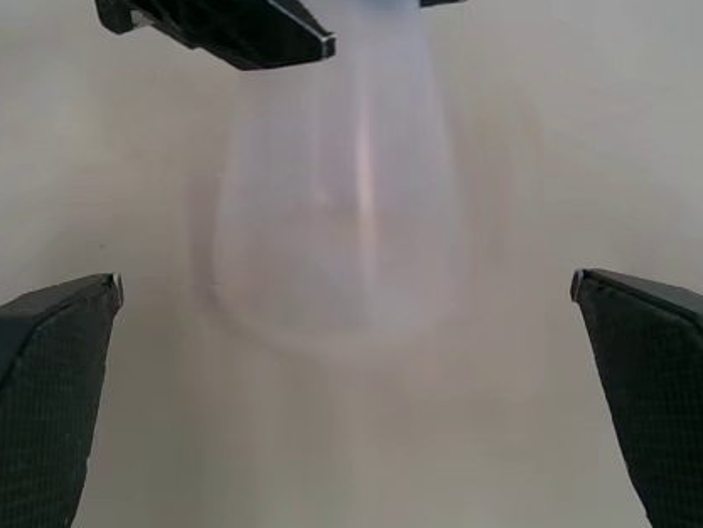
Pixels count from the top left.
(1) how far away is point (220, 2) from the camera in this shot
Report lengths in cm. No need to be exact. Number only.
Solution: 16
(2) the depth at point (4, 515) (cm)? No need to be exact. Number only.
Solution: 6
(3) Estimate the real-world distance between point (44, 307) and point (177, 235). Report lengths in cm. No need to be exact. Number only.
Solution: 22
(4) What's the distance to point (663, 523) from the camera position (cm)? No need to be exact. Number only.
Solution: 8
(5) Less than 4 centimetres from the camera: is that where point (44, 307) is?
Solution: No.
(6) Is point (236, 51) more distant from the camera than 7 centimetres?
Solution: Yes.
